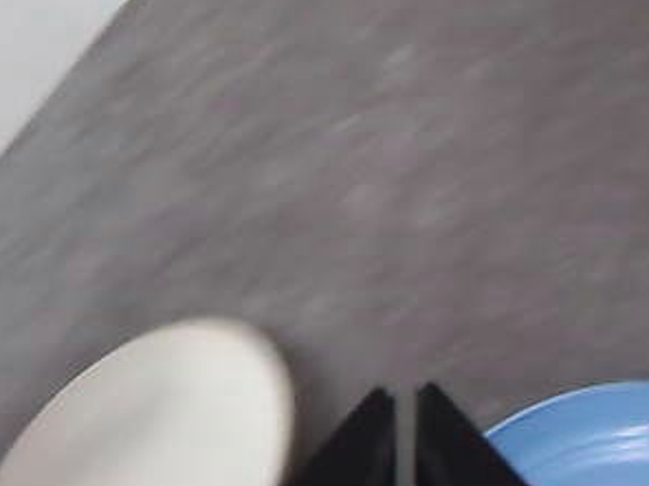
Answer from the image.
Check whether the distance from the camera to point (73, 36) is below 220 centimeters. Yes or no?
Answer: yes
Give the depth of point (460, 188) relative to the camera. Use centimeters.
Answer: 58.0 centimeters
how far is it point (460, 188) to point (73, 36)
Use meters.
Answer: 0.760 meters
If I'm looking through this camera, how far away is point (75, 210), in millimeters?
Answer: 797 millimeters
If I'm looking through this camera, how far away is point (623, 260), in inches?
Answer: 19.0 inches
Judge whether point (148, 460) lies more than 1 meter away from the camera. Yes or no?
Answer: no
